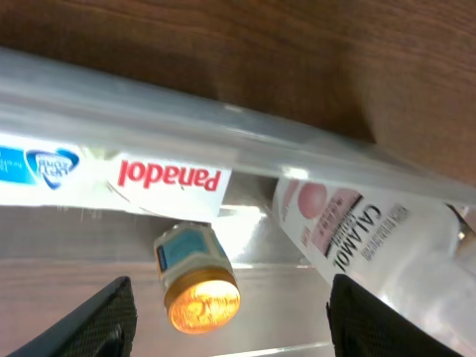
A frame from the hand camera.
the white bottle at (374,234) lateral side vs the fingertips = Right.
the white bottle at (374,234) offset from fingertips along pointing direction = 4.1 cm.
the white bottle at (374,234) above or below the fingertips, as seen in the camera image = Above.
